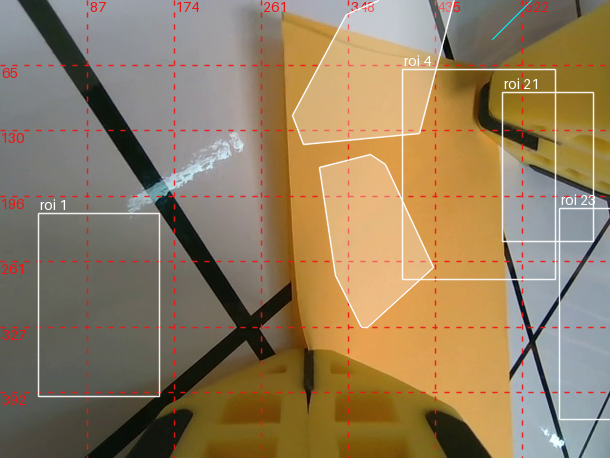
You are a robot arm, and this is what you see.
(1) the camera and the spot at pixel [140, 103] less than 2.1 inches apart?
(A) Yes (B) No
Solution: B
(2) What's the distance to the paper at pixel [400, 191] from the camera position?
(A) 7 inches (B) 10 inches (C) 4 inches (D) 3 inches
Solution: C
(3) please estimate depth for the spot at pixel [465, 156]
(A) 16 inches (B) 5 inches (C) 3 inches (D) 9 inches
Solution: B
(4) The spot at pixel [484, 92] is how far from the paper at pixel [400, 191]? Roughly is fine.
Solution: 2 inches.
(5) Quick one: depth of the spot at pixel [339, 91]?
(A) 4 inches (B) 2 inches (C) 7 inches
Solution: A
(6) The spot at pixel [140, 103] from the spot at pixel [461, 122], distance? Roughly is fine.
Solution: 4 inches.
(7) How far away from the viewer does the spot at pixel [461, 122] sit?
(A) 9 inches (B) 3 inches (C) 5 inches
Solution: C
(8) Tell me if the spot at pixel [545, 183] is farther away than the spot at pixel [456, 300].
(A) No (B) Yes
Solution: B
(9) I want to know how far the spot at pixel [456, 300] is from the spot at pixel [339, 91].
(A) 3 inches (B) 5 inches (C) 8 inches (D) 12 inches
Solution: A
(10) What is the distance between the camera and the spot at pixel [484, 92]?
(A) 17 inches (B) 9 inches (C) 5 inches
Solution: C
